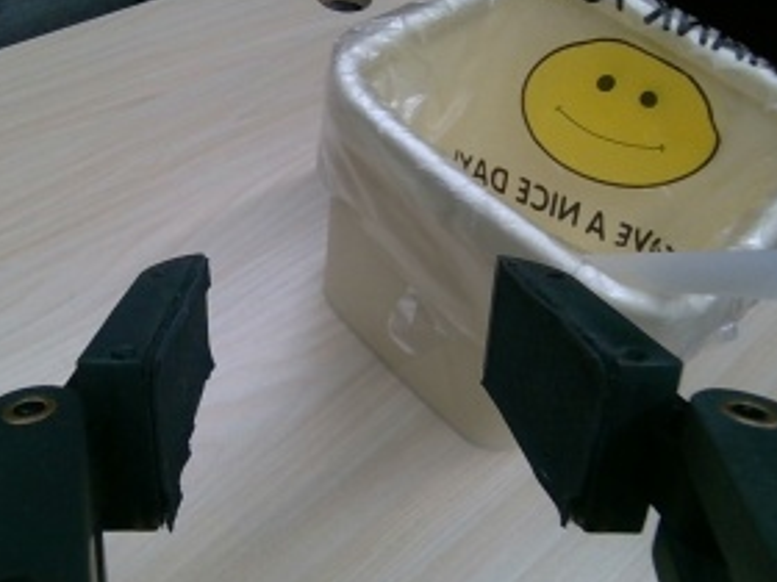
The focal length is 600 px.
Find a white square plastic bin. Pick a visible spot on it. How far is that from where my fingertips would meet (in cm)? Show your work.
Where the fingertips would meet: pixel (351, 314), depth ≈ 11.4 cm
White square plastic bin: pixel (559, 128), depth ≈ 31.3 cm
Ahead = object depth - fingertip depth = 31.3 - 11.4 = 19.9 cm
Right of the fingertips ≈ 12.5 cm
Down from the fingertips ≈ -8.4 cm
Total distance = √(ahead² + right² + down²) = √(19.9² + 12.5² + (-8.4)²) = 25.0 cm
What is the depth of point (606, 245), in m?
0.315
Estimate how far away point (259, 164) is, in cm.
40.5
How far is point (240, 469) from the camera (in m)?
0.287
